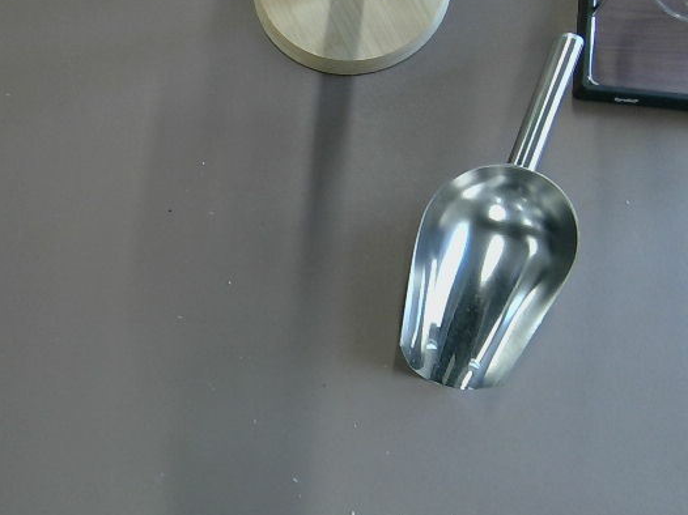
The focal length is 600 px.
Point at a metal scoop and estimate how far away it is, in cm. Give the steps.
Position in the image: (497, 235)
Edge pixels: (453, 180), (576, 247)
Size in the image = √((576 - 453)² + (247 - 180)²) = 140 px
Physical size ≈ 8.5 cm
Distance from the camera = focal length · physical size / size in the image = 600 · 8.5 / 140 = 36.4 cm
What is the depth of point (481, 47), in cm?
45.1
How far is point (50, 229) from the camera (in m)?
0.449
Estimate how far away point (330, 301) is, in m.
0.421
